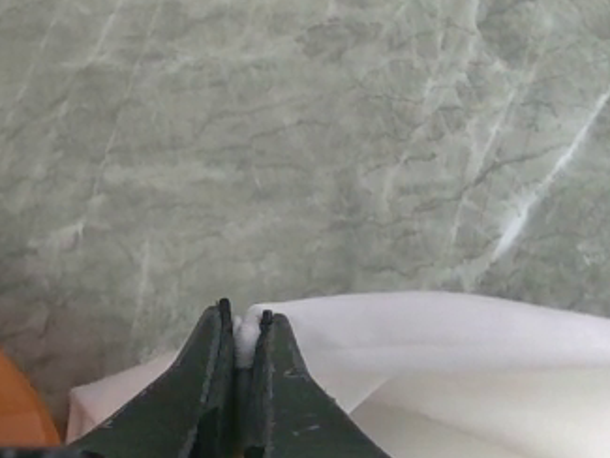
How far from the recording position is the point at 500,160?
0.242 meters

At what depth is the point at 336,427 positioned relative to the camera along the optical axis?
0.088 m

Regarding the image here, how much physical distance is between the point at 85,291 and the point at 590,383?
14.8 centimetres

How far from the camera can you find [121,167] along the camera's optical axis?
0.230 m

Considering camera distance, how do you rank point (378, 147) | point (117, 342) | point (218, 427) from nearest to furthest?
point (218, 427), point (117, 342), point (378, 147)

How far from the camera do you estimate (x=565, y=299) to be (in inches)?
9.21

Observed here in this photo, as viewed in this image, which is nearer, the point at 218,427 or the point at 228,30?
the point at 218,427

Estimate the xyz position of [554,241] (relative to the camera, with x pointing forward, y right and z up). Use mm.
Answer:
(237, 80, -4)

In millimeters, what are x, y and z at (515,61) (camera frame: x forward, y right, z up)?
(250, 71, 56)

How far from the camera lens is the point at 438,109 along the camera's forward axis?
0.799 feet

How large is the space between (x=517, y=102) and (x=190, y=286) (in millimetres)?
123

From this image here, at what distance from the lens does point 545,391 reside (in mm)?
200

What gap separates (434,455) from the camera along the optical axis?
8.11 inches

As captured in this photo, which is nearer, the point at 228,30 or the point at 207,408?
the point at 207,408

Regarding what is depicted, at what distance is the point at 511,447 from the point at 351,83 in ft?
0.402

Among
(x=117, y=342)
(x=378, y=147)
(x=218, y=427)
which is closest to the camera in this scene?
(x=218, y=427)

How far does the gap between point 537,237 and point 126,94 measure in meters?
0.140

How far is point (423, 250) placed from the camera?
0.233 m

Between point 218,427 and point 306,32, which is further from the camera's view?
point 306,32

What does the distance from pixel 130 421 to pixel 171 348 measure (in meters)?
0.134

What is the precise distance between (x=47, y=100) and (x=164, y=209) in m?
0.052

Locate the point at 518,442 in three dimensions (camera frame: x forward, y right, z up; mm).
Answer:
(204, 59, -59)

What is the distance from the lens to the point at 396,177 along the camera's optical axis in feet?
0.779
